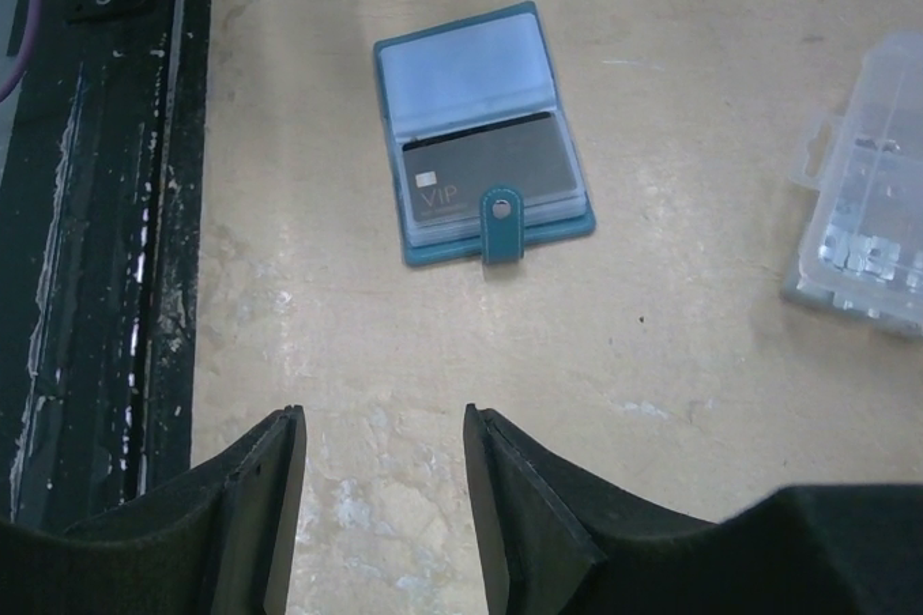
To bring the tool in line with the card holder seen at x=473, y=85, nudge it right.
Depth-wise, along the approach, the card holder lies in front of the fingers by 26 cm.
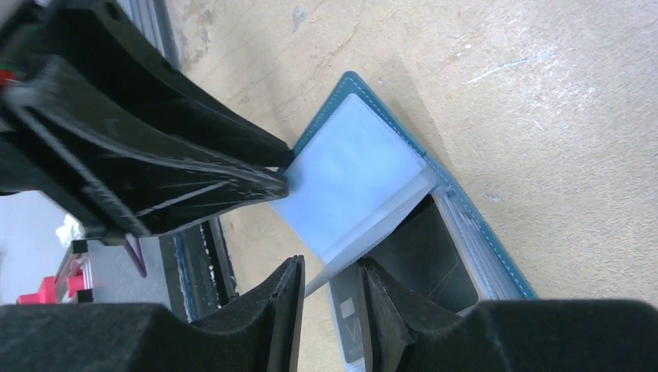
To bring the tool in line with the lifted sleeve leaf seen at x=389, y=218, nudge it right.
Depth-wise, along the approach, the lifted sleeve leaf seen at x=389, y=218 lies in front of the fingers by 3 cm.
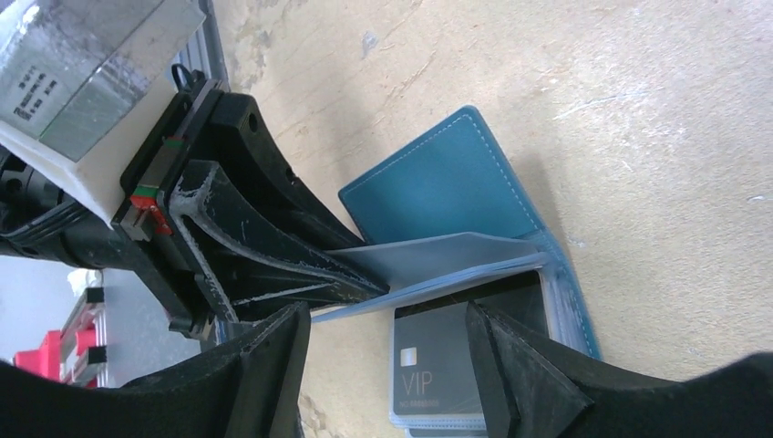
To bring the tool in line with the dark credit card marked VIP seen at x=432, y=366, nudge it right.
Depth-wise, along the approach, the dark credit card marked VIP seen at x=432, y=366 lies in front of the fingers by 1 cm.
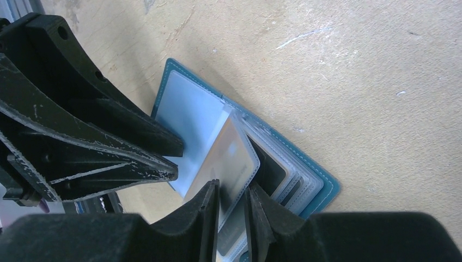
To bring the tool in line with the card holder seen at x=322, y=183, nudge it right.
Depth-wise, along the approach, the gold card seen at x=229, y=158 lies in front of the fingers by 2 cm.
